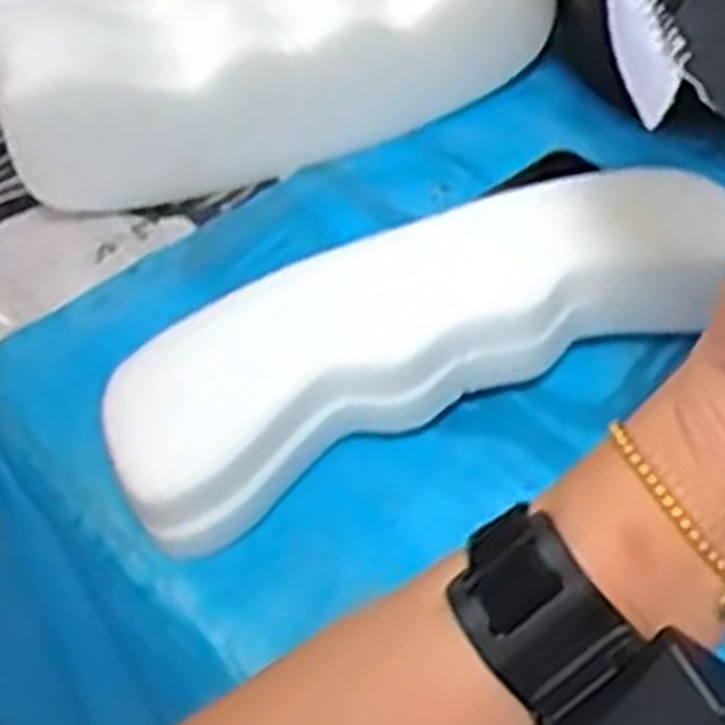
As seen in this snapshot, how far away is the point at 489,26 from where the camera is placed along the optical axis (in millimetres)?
649

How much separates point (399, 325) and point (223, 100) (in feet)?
0.58

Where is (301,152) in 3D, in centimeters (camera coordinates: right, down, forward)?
(-3.1, -10.7, 66.7)

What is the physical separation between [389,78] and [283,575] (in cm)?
28.2

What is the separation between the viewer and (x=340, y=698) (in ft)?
1.19

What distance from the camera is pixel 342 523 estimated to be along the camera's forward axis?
0.49 m

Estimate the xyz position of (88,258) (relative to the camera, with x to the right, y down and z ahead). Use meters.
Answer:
(-0.127, -0.049, 0.610)

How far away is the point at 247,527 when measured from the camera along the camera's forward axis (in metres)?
0.49

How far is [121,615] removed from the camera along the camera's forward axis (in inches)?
19.89

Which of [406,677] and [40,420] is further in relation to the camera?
[40,420]

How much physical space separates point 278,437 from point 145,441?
0.156 ft

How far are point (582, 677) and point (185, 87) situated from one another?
1.168 ft

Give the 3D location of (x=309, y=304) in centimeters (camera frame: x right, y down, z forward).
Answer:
(-2.0, -2.2, 50.0)

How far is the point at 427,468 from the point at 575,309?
85 mm

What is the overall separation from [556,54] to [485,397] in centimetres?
23.1

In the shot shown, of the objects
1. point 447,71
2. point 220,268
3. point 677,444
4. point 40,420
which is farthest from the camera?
point 447,71

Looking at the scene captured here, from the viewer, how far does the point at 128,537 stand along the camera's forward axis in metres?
0.49

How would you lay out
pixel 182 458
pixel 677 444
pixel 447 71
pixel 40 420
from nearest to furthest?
1. pixel 677 444
2. pixel 182 458
3. pixel 40 420
4. pixel 447 71

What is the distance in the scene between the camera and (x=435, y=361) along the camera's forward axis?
19.40 inches

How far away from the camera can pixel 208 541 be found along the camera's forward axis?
1.567 feet

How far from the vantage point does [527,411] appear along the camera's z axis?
1.684 ft

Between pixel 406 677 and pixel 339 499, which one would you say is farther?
pixel 339 499

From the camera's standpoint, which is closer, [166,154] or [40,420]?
[40,420]
